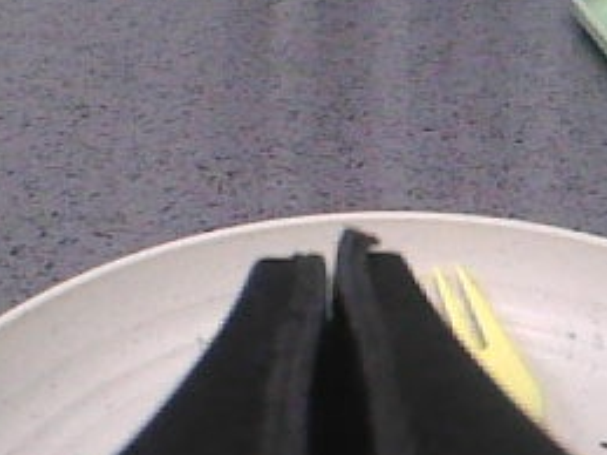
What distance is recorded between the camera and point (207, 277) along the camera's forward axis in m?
0.270

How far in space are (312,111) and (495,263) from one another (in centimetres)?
14.4

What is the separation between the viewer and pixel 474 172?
36.1 cm

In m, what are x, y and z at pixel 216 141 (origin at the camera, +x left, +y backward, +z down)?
(0.029, -0.385, -0.029)

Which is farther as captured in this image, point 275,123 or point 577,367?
point 275,123

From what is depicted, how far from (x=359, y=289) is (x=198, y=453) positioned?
0.035 meters

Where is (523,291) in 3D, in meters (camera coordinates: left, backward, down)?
(-0.052, -0.274, 0.015)

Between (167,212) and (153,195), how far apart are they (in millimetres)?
12

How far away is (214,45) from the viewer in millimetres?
468

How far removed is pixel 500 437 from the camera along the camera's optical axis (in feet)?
0.274

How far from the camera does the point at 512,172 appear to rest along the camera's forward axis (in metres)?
0.360

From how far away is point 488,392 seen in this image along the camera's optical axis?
9.1 centimetres

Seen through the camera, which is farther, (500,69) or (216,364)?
(500,69)

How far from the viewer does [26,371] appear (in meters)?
0.244

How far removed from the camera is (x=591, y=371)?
0.262 m

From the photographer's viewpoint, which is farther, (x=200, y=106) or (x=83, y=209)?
(x=200, y=106)

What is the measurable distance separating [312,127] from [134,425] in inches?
6.50

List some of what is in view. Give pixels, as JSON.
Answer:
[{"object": "fork", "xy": [486, 345]}]
